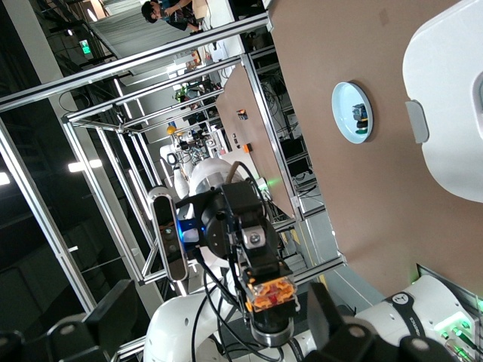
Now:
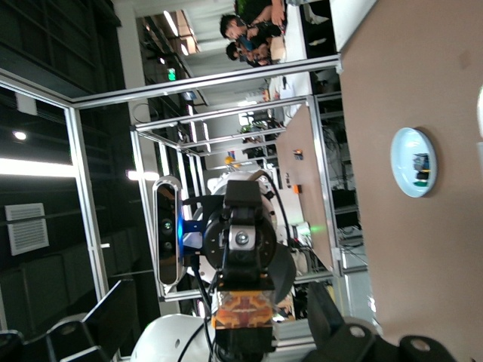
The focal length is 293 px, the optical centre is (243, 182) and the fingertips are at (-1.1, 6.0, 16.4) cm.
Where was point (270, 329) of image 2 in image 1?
[293, 300]
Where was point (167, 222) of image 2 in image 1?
[168, 228]
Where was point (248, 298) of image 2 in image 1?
[275, 284]
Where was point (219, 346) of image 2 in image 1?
[256, 322]
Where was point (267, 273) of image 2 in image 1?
[280, 260]
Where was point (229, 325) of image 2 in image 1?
[264, 306]
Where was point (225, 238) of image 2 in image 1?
[239, 240]
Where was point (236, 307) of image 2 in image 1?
[267, 293]
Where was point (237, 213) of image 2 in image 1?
[243, 217]
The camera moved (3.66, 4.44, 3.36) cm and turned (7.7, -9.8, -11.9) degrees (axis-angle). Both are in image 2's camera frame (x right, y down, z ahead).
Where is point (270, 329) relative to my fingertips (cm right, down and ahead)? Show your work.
In image 1: (293, 300)
Lens distortion: small
Without the rotation = (293, 300) rotated by (-7.7, 9.8, 11.9) degrees = (319, 369)
Shift in x = 319 - 270 = 49 px
Pixels from centre = 319 - 243 = 76 px
Depth = (focal length * move right - pixels from centre * move ahead) / shift = (293 * 3.66 - 76 * 3.36) / 49 = (1072.38 - 255.36) / 49 = 817.02 / 49 = 16.7 cm
Right of the camera = (x - centre x) * depth / focal length = (270 - 243) * 16.7 / 293 = 1.5 cm
Down from the camera = (y - centre y) * depth / focal length = (329 - 182) * 16.7 / 293 = 8.4 cm
Offset = (right, down, depth) - fingertips = (1.5, 8.4, 16.7) - (-1.1, 6.0, 16.4) = (2.6, 2.4, 0.3) cm
Between the fingers? no
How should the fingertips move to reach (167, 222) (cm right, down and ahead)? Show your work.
In image 1: (168, 228)
Lens distortion: small
Without the rotation = (168, 228) rotated by (-7.7, 9.8, 11.9) degrees = (206, 256)
Shift in x = 206 - 167 = 39 px
Pixels from centre = 206 - 243 = -37 px
Depth = (focal length * move right - pixels from centre * move ahead) / shift = (293 * 3.66 - (-37) * 3.36) / 39 = (1072.38 - (-124.32)) / 39 = 1196.7 / 39 = 30.7 cm
Right of the camera = (x - centre x) * depth / focal length = (167 - 243) * 30.7 / 293 = -8.0 cm
Down from the camera = (y - centre y) * depth / focal length = (222 - 182) * 30.7 / 293 = 4.2 cm
Offset = (right, down, depth) - fingertips = (-8.0, 4.2, 30.7) - (-1.1, 6.0, 16.4) = (-6.9, -1.8, 14.3) cm
Between the fingers? no
